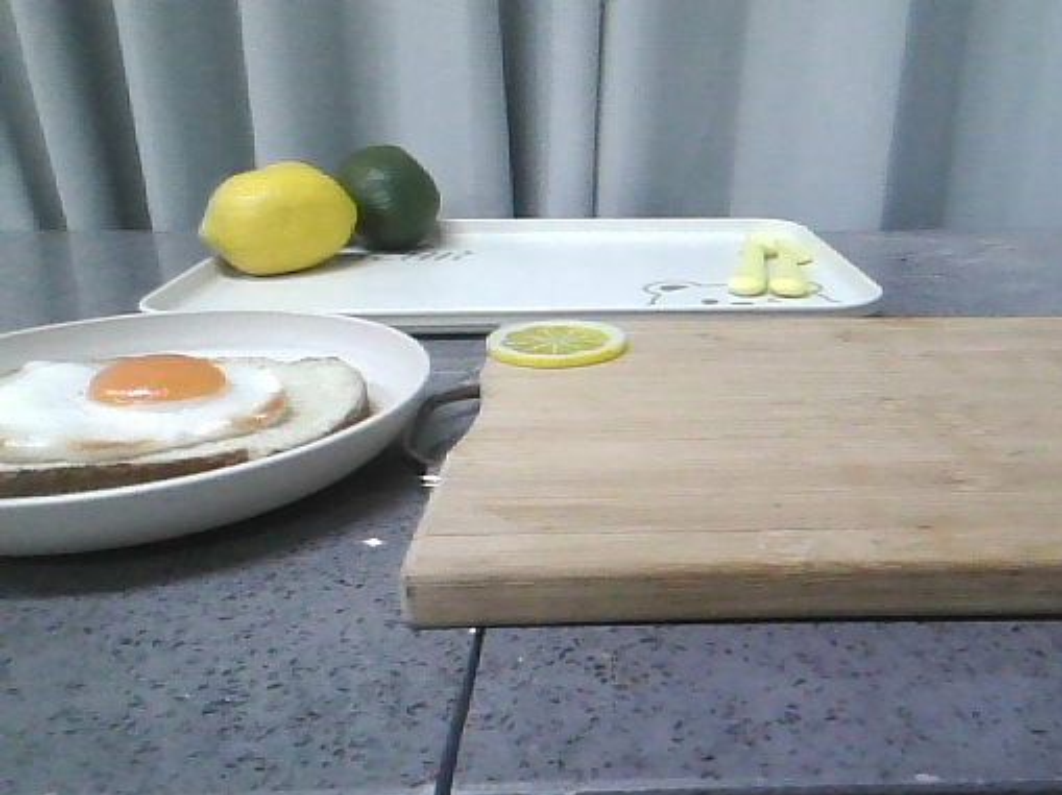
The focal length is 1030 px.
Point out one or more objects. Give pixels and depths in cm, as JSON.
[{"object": "fried egg", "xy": [138, 397], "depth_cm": 33.3}, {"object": "white round plate", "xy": [184, 503], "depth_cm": 27.6}, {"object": "yellow lemon", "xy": [270, 218], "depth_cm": 58.9}, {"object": "grey curtain", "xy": [117, 115], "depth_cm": 85.3}, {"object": "lemon slice", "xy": [597, 345], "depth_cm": 41.2}, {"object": "green lime", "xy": [399, 199], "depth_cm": 65.7}]
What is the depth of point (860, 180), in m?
0.80
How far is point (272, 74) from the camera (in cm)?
73.8
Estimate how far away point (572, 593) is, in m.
0.26
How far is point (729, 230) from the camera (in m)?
0.74
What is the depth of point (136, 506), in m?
0.27
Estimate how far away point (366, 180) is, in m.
0.65
